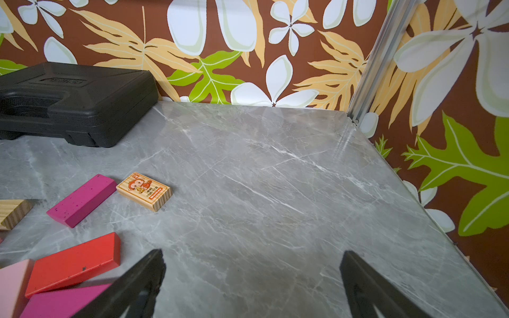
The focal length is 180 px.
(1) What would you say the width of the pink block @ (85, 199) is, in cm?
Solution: 3.2 centimetres or so.
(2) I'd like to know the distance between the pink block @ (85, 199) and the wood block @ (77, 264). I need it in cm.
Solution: Close to 7.4 centimetres.
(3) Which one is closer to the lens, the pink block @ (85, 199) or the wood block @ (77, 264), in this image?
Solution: The wood block is closest.
